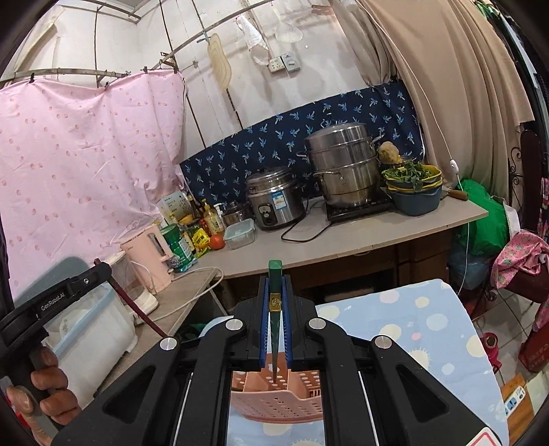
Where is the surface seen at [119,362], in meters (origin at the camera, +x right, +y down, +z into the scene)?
(-0.440, 0.372, 0.385)

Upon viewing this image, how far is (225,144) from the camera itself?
1.144 meters

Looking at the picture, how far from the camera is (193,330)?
724 mm

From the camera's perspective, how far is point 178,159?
122.7cm

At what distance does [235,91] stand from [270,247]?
98.7 centimetres

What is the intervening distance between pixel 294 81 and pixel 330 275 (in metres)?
1.074

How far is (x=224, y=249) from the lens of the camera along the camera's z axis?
3.256ft

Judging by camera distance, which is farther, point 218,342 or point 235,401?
point 235,401

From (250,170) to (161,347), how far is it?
1.205 m

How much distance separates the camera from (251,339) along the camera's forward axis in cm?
7.4

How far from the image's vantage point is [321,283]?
2.677ft

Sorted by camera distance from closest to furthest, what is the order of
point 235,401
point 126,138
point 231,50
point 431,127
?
point 235,401, point 431,127, point 126,138, point 231,50

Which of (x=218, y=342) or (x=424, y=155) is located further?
(x=424, y=155)

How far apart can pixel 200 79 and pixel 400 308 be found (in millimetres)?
1558

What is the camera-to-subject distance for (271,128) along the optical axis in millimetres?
1056

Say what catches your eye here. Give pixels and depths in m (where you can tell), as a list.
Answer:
- green chopstick [275, 274]: 0.116 m
- basket [278, 401]: 0.209 m
- dark red stick [137, 309]

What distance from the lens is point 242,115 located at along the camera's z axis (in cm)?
115.5

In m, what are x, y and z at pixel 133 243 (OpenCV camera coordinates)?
(-0.533, 0.047, 0.666)
